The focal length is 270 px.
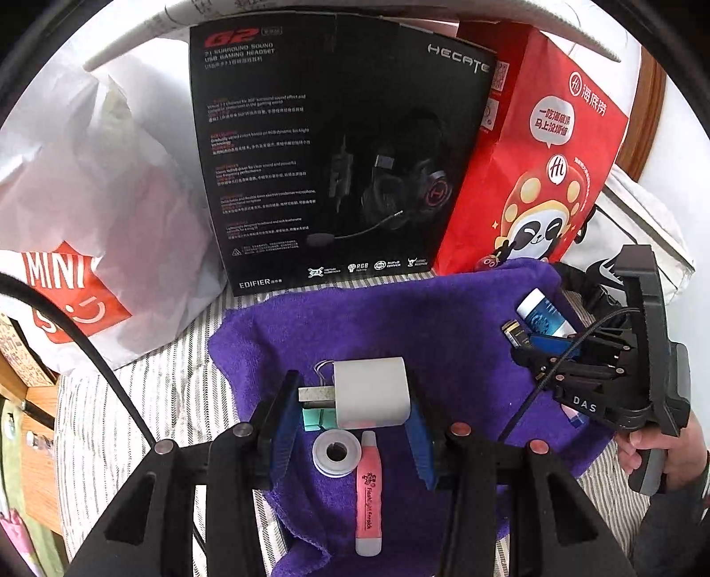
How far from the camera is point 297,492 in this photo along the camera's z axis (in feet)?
0.43

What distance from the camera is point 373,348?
21.8 cm

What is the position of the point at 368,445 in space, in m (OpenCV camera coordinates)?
(0.011, 0.090, 0.163)

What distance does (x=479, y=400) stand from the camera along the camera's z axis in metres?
0.20

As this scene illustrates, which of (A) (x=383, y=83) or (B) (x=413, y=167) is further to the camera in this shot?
(B) (x=413, y=167)

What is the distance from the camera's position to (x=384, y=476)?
159mm

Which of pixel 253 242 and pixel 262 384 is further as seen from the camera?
pixel 253 242

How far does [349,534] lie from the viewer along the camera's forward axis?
13.1 cm

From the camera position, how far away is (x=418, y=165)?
18.5 centimetres

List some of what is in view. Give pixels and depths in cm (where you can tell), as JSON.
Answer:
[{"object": "white Miniso bag", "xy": [89, 200]}, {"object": "red panda paper bag", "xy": [546, 178], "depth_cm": 19.5}, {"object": "white USB charger", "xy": [371, 393], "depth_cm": 9.7}, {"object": "pink flashlight eraser", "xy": [368, 493], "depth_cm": 14.2}, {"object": "green binder clip", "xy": [317, 417], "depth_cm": 17.0}, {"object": "white tape roll", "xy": [335, 453], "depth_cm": 14.6}]

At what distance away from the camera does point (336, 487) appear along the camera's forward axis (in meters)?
0.15

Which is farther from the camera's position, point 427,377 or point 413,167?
point 427,377

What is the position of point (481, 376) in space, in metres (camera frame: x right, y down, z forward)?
(0.113, 0.059, 0.212)

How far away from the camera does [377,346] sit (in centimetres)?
22.0

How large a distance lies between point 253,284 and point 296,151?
12.7cm

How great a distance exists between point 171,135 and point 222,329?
0.14 m

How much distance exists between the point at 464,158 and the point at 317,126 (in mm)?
123

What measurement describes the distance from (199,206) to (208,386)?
140mm
